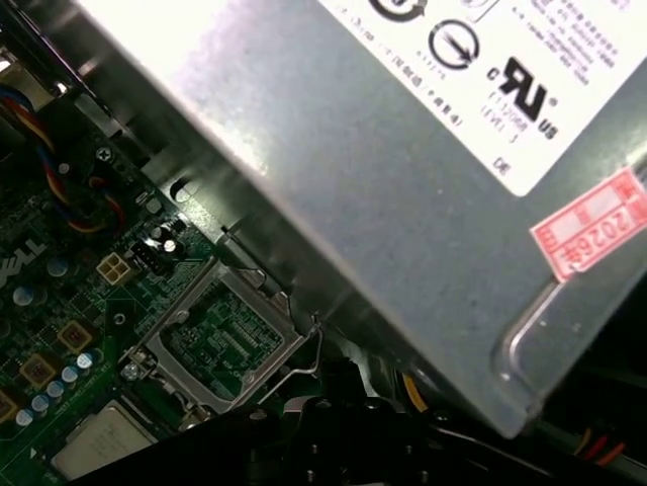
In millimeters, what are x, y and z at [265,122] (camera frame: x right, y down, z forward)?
(-6, -13, 40)

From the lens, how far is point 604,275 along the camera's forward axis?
0.044m

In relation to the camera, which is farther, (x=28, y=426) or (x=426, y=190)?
(x=28, y=426)

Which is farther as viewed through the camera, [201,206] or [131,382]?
[201,206]

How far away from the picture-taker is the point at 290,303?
0.182m

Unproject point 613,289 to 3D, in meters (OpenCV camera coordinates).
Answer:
(0.032, 0.004, 0.044)

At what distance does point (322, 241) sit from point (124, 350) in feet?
0.524

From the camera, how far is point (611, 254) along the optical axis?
44 millimetres

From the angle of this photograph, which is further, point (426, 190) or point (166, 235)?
point (166, 235)

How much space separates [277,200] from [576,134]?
1.36 inches

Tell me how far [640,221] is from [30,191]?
0.676ft

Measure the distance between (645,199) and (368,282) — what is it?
0.034 meters

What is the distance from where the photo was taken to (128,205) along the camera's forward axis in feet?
0.578

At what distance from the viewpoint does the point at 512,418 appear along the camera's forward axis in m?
0.041

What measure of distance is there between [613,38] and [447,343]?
41 millimetres

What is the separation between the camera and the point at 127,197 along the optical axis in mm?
176

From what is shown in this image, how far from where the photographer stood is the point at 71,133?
17.1 cm

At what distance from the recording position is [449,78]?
0.142 feet

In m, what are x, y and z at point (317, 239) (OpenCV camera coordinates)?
(0.000, -0.001, 0.040)

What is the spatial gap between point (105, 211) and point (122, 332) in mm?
53

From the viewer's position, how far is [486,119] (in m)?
0.043
